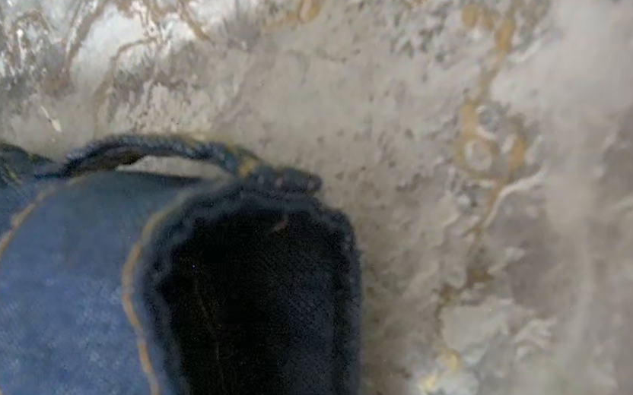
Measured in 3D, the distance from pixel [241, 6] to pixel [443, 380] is 7cm.
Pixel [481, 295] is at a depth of 8cm.
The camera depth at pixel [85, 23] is 12cm.
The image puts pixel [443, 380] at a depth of 8cm.
